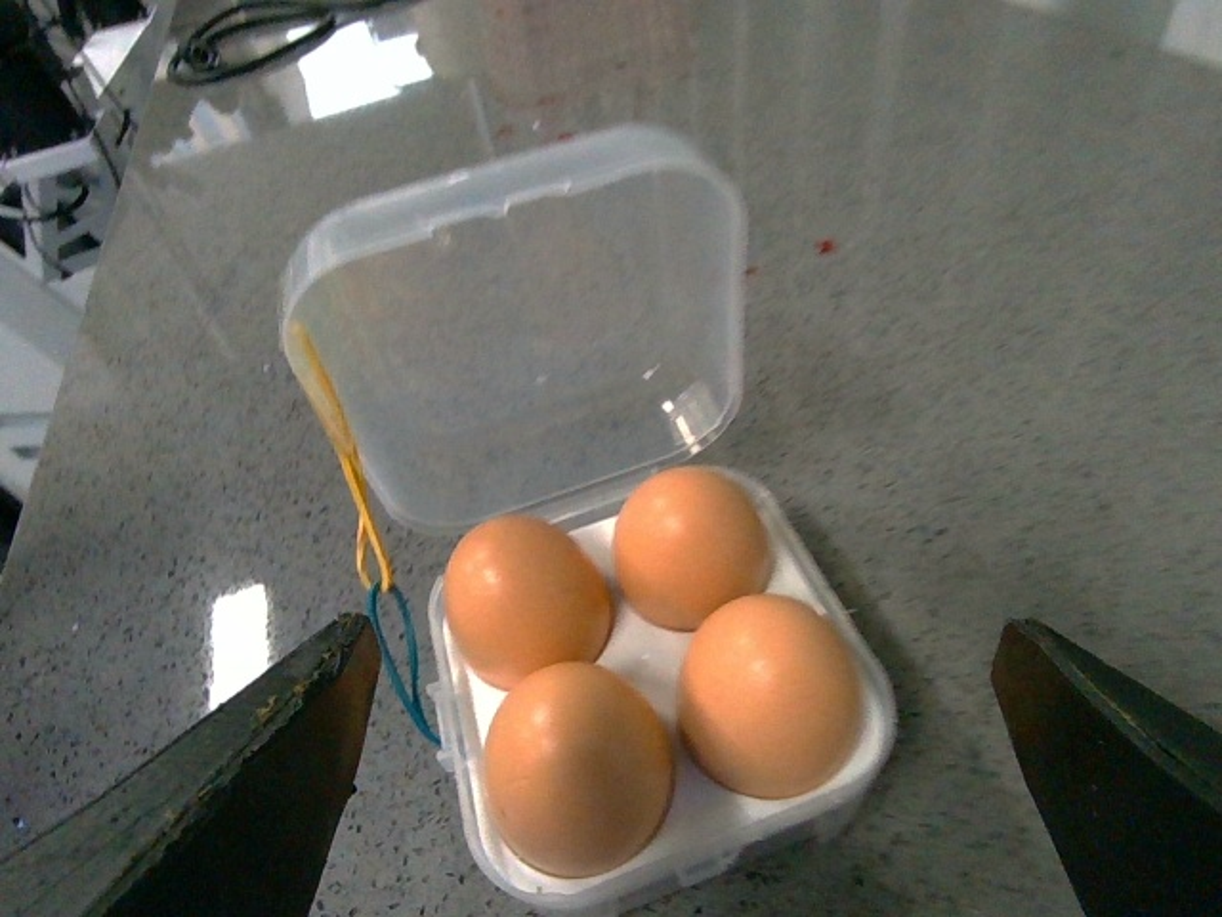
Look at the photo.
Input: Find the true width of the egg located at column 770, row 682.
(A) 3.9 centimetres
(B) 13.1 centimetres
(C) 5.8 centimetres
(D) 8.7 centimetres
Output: (A)
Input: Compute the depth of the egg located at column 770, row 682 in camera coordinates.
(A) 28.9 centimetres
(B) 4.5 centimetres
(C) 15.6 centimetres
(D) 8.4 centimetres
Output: (C)
